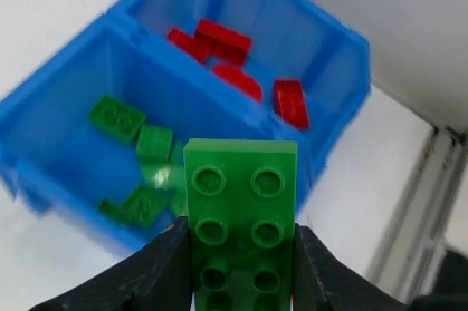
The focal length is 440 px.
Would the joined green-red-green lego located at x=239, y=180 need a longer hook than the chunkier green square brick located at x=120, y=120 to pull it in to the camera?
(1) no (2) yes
(1)
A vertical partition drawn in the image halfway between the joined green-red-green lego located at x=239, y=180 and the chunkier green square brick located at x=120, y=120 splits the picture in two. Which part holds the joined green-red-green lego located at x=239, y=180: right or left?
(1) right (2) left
(1)
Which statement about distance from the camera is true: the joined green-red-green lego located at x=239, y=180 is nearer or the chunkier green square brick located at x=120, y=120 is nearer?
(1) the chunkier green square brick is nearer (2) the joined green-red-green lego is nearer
(2)
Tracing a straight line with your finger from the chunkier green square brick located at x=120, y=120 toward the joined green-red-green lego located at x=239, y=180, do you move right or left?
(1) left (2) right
(2)
